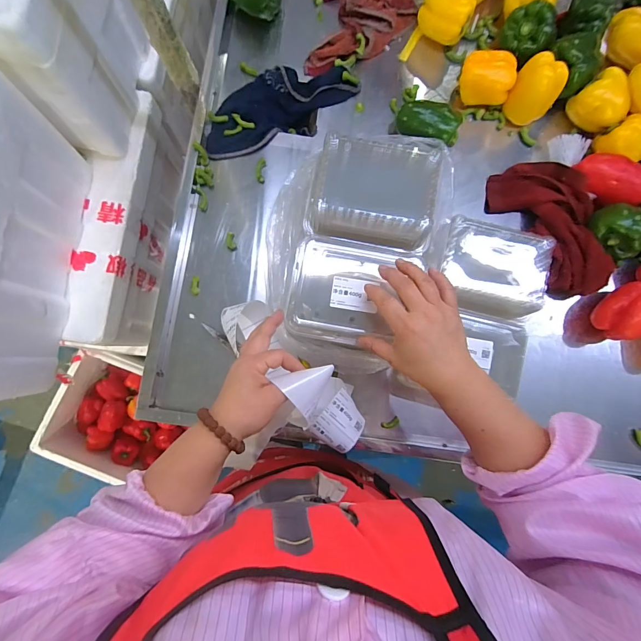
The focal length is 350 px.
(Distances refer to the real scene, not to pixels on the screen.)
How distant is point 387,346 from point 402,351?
27 mm

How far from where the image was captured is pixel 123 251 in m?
0.689

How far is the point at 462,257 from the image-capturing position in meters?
0.514

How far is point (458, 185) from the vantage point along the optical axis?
1.918ft

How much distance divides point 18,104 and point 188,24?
0.501 m

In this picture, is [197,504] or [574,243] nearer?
[197,504]

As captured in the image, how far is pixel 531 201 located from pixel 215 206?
0.515 meters

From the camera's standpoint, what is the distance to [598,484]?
0.318m

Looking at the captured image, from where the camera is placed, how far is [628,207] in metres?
0.526

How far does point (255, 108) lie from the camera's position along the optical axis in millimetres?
589

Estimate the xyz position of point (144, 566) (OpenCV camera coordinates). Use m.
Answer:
(-0.146, 0.205, 0.293)

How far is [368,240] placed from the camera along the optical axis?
1.557 ft

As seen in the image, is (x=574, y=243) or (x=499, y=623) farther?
(x=574, y=243)

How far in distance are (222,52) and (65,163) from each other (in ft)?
1.092

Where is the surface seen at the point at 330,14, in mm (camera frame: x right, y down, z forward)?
(17, -541, 614)

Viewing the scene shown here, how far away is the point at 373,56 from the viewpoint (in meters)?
0.610

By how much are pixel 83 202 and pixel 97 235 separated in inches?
2.63

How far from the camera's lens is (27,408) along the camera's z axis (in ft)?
4.020

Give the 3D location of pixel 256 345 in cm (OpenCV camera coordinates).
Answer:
(-7.4, 2.8, 40.6)

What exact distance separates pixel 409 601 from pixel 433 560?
1.49 inches

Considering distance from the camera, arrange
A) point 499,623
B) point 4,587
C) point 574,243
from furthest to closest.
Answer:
point 574,243
point 4,587
point 499,623

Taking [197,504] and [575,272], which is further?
[575,272]

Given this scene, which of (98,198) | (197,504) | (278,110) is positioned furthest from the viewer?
(98,198)
